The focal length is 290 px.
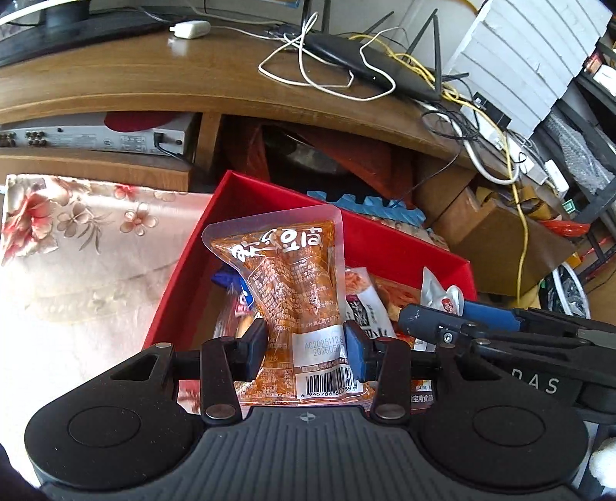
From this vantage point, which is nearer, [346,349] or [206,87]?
[346,349]

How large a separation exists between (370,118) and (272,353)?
0.266 metres

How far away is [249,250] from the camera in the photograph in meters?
0.167

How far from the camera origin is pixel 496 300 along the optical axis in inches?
31.80

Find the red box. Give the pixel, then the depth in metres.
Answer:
(385,247), 0.301 metres

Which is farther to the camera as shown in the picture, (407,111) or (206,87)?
(407,111)

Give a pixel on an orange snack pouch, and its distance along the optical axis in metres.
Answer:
(293,285), 0.157 metres

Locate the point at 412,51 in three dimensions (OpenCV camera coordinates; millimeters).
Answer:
(202, -402, 421)

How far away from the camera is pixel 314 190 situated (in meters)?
0.405

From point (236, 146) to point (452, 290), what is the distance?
30.2cm

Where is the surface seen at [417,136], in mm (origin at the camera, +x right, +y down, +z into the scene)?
(133, -149, 307)

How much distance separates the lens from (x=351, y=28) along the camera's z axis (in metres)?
0.447

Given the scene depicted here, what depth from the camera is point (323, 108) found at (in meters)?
0.262

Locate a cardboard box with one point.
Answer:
(501, 239)

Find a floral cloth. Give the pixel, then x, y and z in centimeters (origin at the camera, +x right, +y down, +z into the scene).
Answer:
(77,247), at (-23.5, -1.3, 22.5)

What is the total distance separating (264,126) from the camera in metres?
0.339

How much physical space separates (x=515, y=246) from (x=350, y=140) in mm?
373

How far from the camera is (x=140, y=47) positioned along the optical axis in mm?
254

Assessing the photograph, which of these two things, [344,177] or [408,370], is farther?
[344,177]

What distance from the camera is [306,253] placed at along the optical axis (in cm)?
16.7

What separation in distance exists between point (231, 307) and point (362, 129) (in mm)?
223
